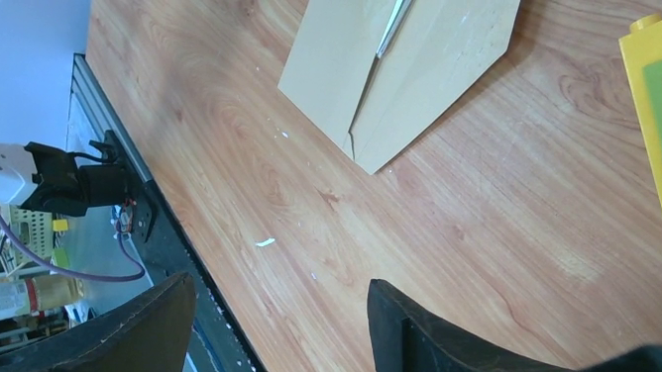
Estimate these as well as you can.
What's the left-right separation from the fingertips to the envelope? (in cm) right by 5.8 centimeters
